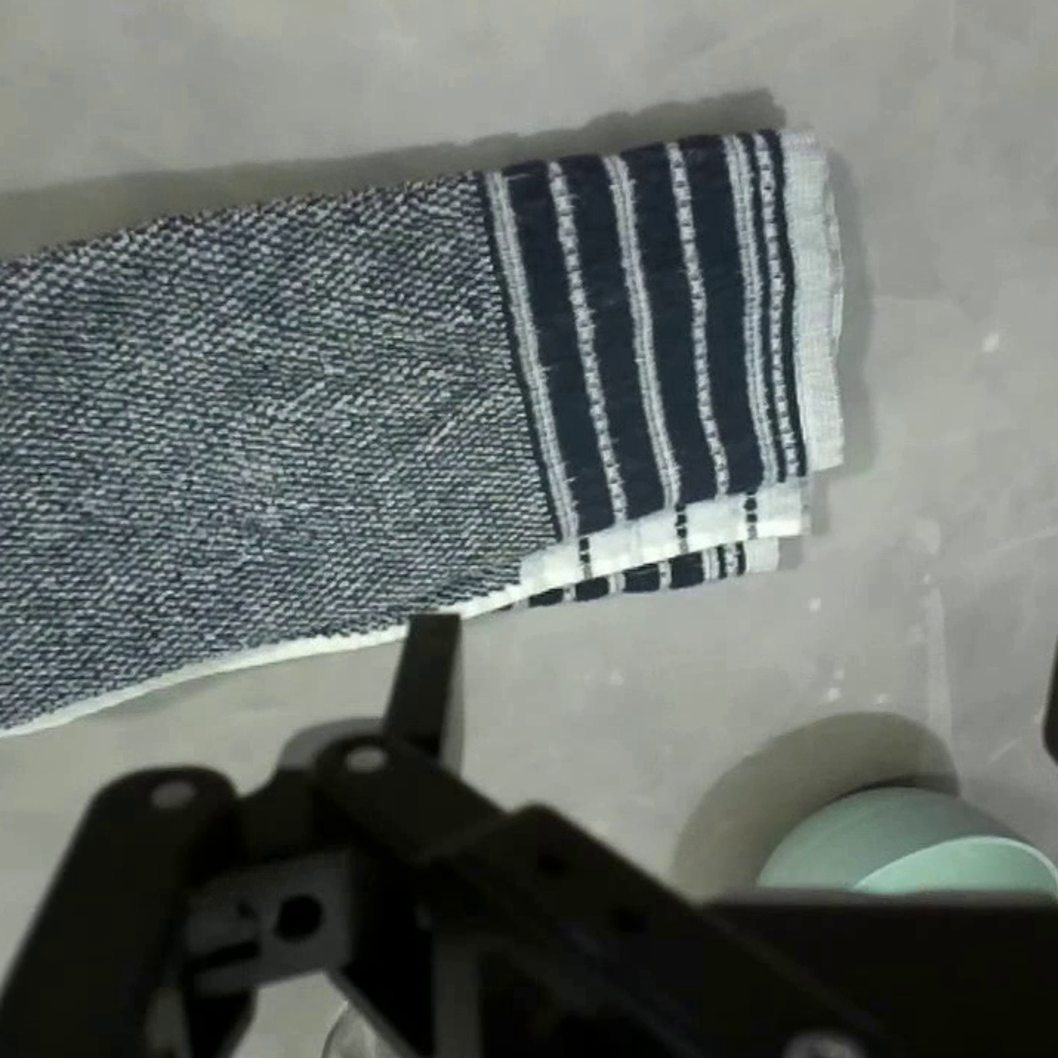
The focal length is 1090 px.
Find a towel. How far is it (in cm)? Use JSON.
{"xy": [188, 441], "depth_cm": 33.1}
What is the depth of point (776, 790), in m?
0.525
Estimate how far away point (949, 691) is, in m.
0.528
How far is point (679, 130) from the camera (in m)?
0.366
